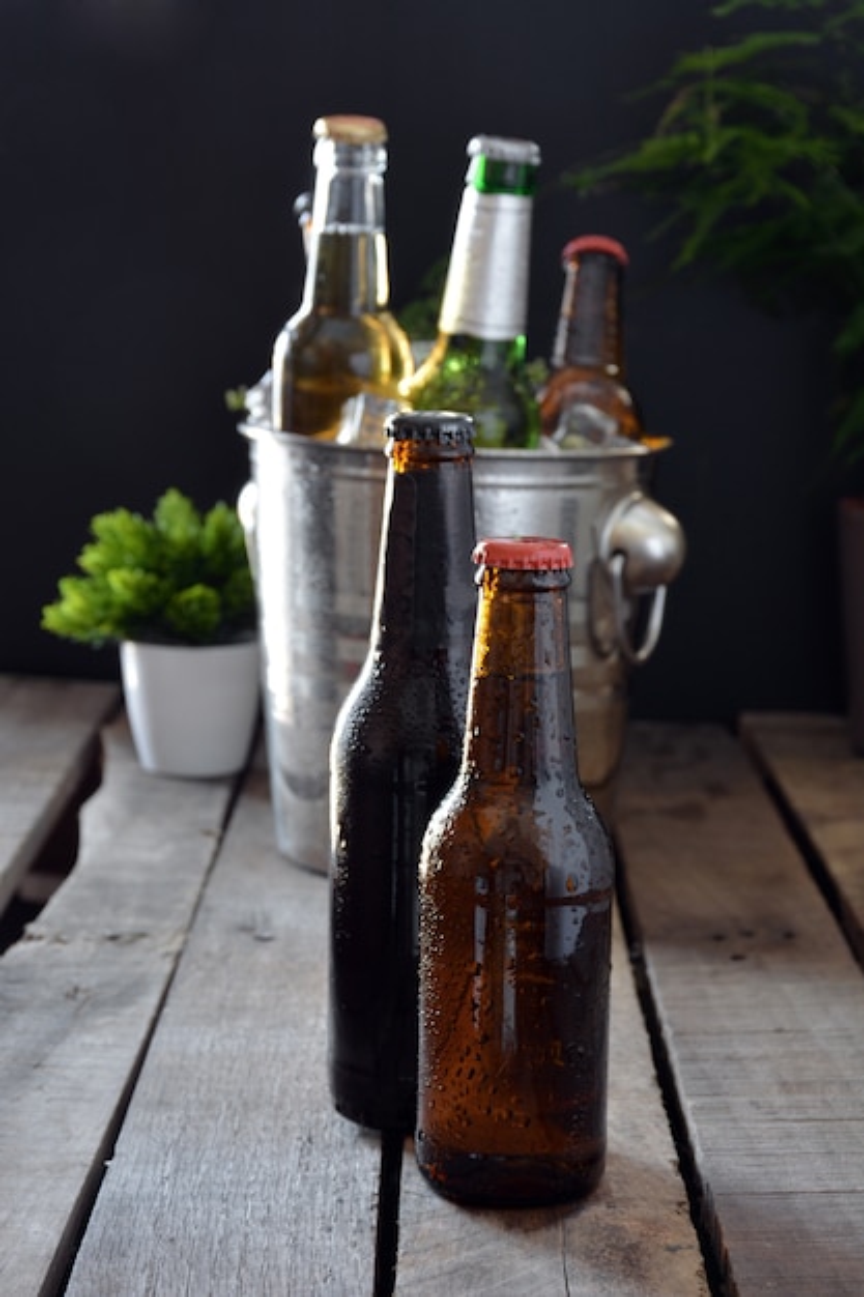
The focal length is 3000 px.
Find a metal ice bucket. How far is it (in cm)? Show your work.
Pixel: (342, 568)
Endpoints: (264, 630), (682, 539)
Apparent size = sqrt((682 - 264)^2 + (630 - 539)^2) = 428 px
Physical size: about 17.3 cm
Depth = focal length * physical size / apparent size = 3000 * 17.3 / 428 = 121.3 cm
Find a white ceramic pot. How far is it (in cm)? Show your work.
Pixel: (191, 705)
Endpoints: (121, 645), (247, 755)
Apparent size = sqrt((247 - 121)^2 + (755 - 645)^2) = 167 px
Physical size: about 7.6 cm
Depth = focal length * physical size / apparent size = 3000 * 7.6 / 167 = 136.5 cm
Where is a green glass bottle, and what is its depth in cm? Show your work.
Pixel: (485, 301)
Endpoints: (477, 442), (502, 139)
Apparent size = sqrt((502 - 477)^2 + (442 - 139)^2) = 304 px
Physical size: about 11.8 cm
Depth = focal length * physical size / apparent size = 3000 * 11.8 / 304 = 116.4 cm
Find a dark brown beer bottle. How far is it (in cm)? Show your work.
Pixel: (398, 765)
Endpoints: (355, 1119), (436, 411)
Apparent size = sqrt((436 - 355)^2 + (1119 - 411)^2) = 713 px
Physical size: about 22.9 cm
Depth = focal length * physical size / apparent size = 3000 * 22.9 / 713 = 96.4 cm
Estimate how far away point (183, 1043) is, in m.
1.049
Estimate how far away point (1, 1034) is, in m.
1.052
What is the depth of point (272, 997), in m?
1.098
